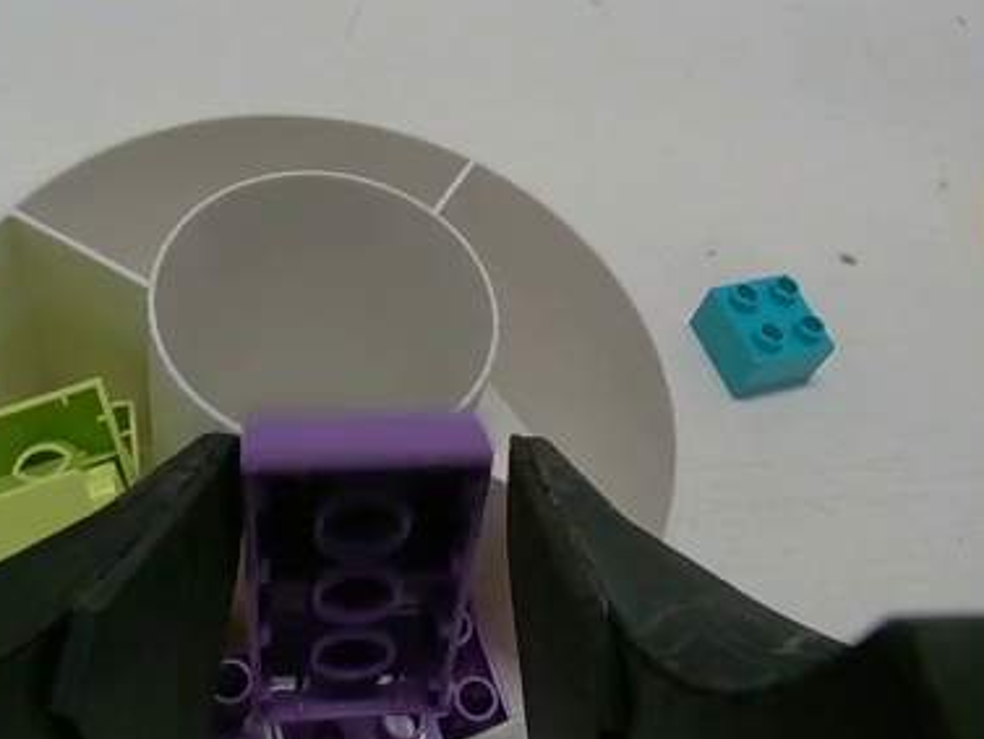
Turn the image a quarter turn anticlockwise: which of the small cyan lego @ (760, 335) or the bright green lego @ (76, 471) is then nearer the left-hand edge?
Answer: the small cyan lego
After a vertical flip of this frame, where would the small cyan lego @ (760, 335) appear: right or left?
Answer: right
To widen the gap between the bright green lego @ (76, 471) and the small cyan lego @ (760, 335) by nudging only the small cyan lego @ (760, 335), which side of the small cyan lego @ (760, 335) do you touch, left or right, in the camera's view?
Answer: left
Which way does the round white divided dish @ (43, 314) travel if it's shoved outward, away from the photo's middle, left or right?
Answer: left
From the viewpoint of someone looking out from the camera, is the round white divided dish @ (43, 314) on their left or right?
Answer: left
